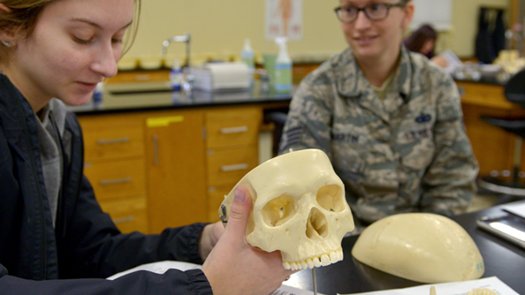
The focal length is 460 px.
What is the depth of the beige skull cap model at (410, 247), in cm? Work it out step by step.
Endpoints: (351, 254), (481, 255)
True size ≈ 26.5 cm
Size in pixels = √((481 - 351)² + (255 - 254)²) = 130 px
Depth = focal length · true size / size in pixels = 460 · 26.5 / 130 = 93.8 cm
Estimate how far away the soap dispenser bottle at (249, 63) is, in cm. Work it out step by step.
Endpoints: (249, 40), (249, 86)
True size ≈ 38.5 cm
Size in pixels = 86 - 40 = 46 px
Depth = focal length · true size / size in pixels = 460 · 38.5 / 46 = 385.0 cm
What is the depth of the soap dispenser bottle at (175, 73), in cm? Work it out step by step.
Endpoints: (176, 58), (176, 91)
True size ≈ 24.8 cm
Size in pixels = 91 - 58 = 33 px
Depth = focal length · true size / size in pixels = 460 · 24.8 / 33 = 345.7 cm
